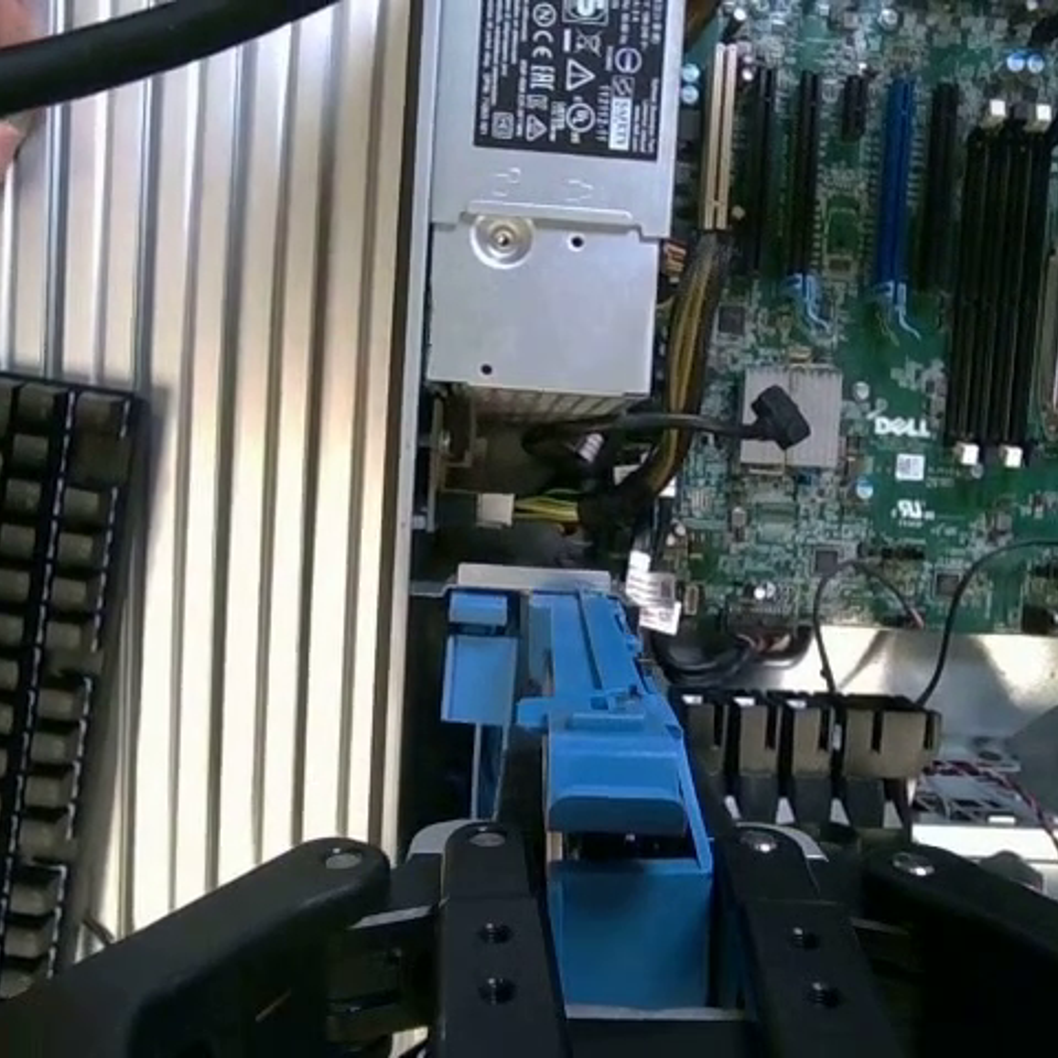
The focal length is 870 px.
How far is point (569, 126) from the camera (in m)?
0.234
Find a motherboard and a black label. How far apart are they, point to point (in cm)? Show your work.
Motherboard: at (986, 203), depth ≈ 38.8 cm
Black label: at (569, 67), depth ≈ 23.3 cm
Difference across the image ≈ 19.5 cm
Depth difference = 38.8 - 23.3 = 15.5 cm
Distance = √(difference across the image² + depth difference²) = √(19.5² + 15.5²) = 24.9 cm
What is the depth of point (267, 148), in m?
0.394
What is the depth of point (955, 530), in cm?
40.1
